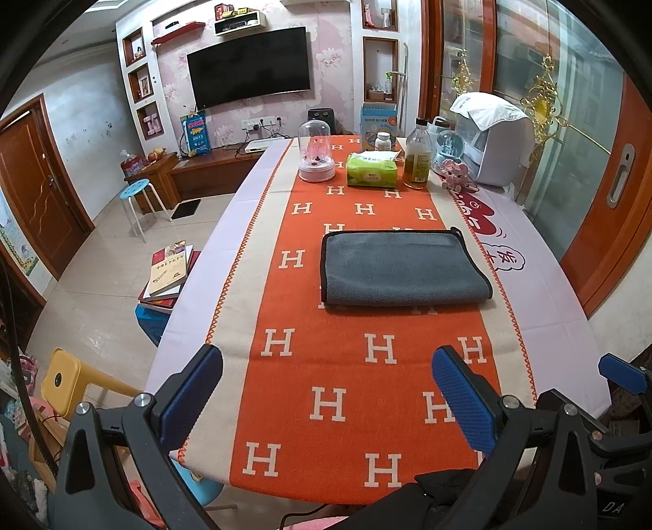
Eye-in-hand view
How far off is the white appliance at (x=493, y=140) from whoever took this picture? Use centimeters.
Around 54.1 centimeters.
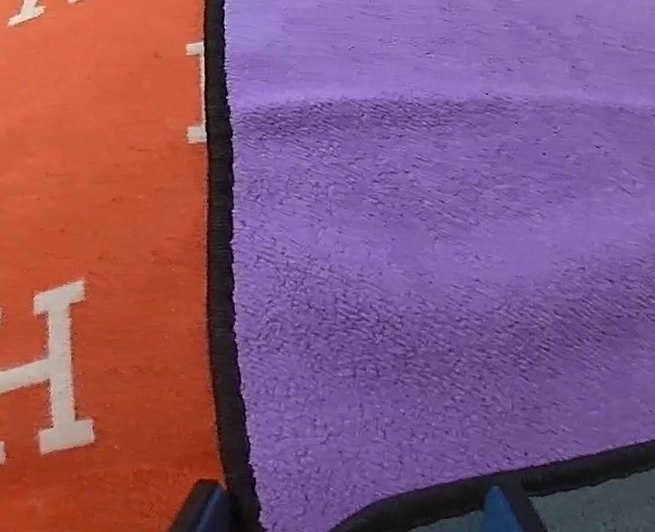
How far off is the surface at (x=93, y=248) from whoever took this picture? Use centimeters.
Around 14.4 centimeters.
